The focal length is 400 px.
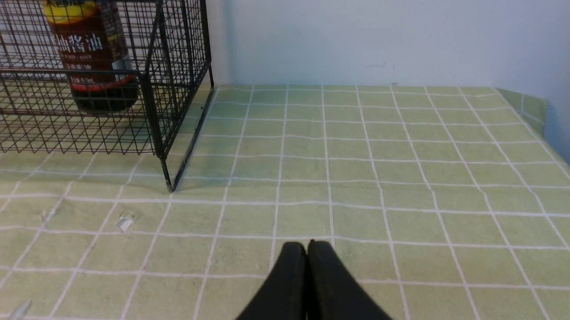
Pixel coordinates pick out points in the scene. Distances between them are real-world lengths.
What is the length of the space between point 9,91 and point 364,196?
0.518 metres

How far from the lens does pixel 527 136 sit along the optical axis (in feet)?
1.583

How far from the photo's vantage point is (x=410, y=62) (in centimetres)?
58.1

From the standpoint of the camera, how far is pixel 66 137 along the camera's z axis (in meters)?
0.464

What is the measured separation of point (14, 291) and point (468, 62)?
588 mm

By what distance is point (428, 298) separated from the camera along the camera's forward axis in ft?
0.945

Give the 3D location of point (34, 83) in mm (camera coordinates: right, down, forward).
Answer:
(-375, -121, 586)

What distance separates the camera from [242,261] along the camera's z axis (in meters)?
0.316

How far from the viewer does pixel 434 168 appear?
0.425 meters

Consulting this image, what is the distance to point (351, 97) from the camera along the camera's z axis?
0.565m

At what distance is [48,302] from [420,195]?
317 mm

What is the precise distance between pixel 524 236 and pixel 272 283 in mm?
323

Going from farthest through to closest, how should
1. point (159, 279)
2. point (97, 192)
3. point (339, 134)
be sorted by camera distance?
point (339, 134) → point (97, 192) → point (159, 279)

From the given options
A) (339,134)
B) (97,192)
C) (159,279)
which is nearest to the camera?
(159,279)

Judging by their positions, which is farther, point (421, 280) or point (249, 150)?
point (249, 150)

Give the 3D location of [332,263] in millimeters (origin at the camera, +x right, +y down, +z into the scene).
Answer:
(10, 24, 99)

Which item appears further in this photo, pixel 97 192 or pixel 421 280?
pixel 97 192

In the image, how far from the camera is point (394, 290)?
0.294m

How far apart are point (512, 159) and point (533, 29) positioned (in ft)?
0.759

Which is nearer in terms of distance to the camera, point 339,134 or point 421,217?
point 421,217

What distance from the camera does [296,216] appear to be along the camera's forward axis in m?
0.360

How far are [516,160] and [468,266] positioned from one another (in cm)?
18.4

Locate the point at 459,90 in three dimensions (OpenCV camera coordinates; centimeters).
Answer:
(24.0, -11.1, 58.6)
